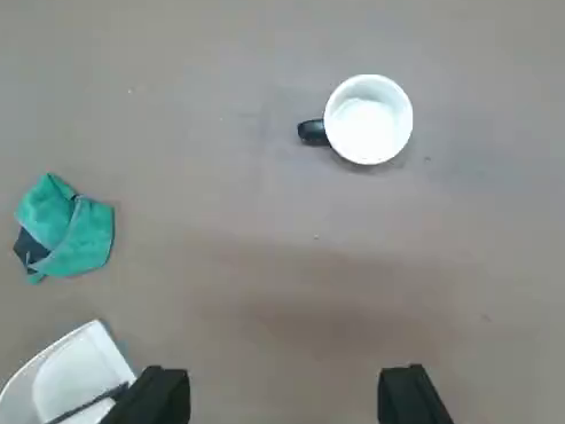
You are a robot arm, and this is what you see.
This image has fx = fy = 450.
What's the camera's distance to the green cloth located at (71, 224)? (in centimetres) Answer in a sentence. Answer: The green cloth located at (71, 224) has a depth from the camera of 56 centimetres.
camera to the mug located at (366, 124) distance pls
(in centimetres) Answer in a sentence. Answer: Looking through the camera, the mug located at (366, 124) is about 54 centimetres away.
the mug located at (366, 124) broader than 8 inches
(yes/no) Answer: No.
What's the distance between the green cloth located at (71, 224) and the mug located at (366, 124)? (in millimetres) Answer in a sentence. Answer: A string stretched from the green cloth located at (71, 224) to the mug located at (366, 124) would measure 390 millimetres.
